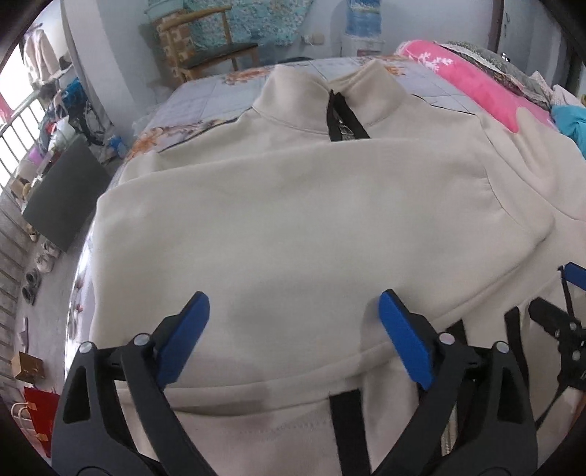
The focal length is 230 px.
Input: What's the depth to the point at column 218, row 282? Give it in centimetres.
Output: That's 12.2 centimetres.
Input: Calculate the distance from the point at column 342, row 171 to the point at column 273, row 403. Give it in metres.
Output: Looks like 0.151 metres.
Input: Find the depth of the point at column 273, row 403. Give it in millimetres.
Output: 88 millimetres, roughly.
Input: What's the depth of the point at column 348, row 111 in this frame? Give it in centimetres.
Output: It's 20.5 centimetres away.
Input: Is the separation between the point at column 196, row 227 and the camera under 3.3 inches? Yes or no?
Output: no
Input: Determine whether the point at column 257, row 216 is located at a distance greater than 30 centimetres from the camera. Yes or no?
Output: no
